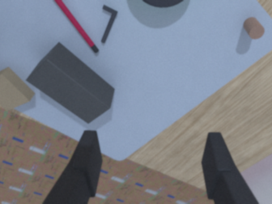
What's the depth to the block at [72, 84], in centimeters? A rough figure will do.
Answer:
36 centimeters
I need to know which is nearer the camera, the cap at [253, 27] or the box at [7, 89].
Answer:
The cap
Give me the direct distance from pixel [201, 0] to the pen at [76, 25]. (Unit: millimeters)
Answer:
181 millimeters
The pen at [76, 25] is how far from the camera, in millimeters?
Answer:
347 millimeters
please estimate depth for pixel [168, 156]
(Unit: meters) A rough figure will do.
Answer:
0.55 meters
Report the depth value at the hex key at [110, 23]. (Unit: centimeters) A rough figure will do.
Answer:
34 centimeters
